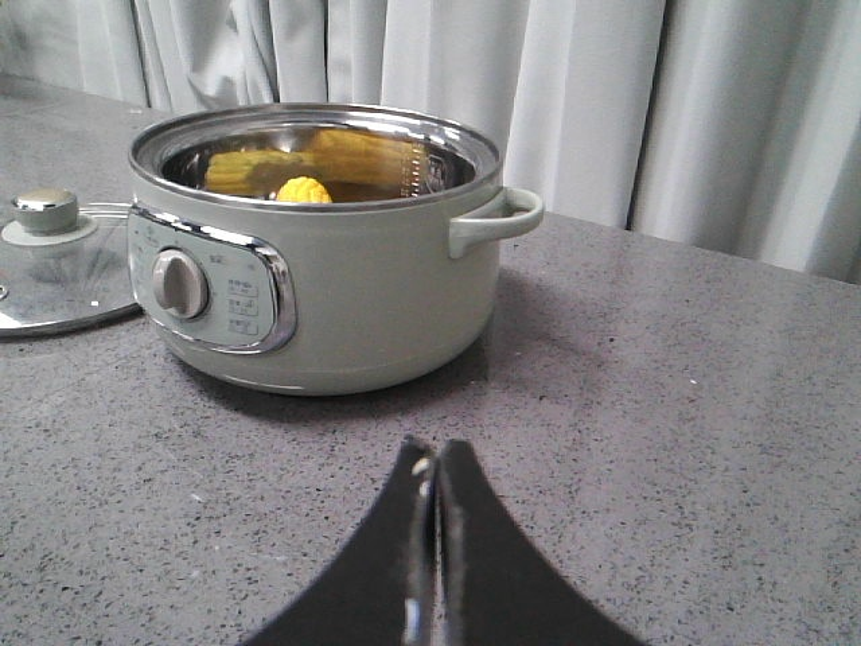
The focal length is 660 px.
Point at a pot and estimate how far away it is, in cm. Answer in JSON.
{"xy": [359, 292], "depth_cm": 35.6}
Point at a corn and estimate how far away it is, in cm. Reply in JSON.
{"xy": [300, 189], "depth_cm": 47.9}
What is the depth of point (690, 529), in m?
0.335
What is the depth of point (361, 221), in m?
0.338
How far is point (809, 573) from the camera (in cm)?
31.5
